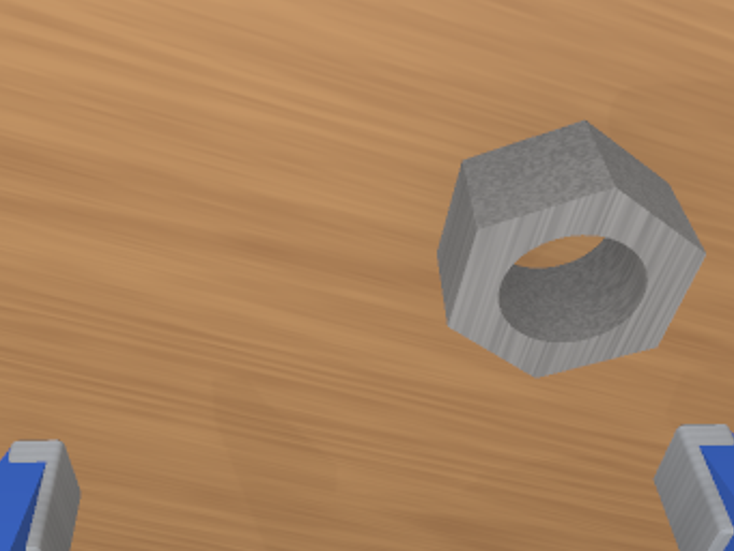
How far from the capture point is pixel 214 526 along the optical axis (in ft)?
0.76

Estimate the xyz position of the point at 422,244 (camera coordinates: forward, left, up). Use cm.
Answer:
(16.8, -1.1, 0.6)

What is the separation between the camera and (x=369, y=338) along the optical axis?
0.18 m

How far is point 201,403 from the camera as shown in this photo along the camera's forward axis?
197mm

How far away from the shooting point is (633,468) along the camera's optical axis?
21.7 cm

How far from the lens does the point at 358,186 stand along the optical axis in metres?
0.16

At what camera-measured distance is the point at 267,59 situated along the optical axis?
0.14 meters

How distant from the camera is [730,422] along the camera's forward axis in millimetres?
206

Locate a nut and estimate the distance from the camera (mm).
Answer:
(584, 289), 165 mm

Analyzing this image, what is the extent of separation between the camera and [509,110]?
14.8 cm
